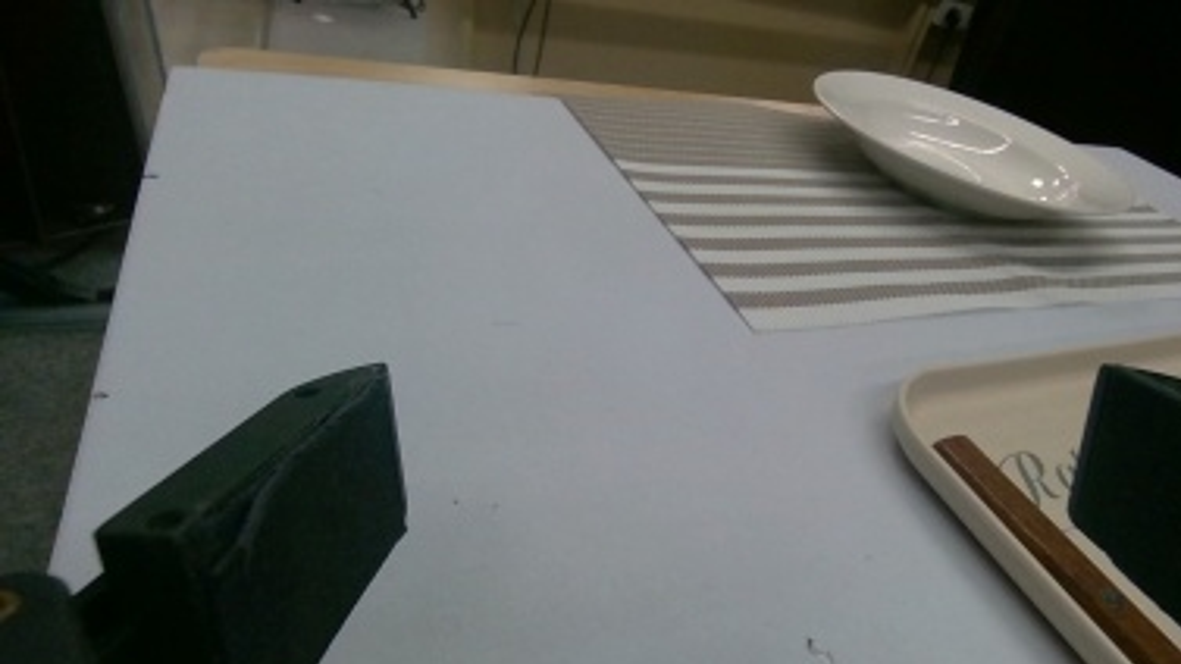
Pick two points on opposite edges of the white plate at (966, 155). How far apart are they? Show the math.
Actual span ~ 18.8 cm
Edges: (818, 99), (1120, 212)
Span in pixels = sqrt((1120 - 818)**2 + (212 - 99)**2) = 322 px
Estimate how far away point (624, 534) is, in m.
0.18
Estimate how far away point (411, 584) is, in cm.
15.6
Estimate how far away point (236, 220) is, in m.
0.25
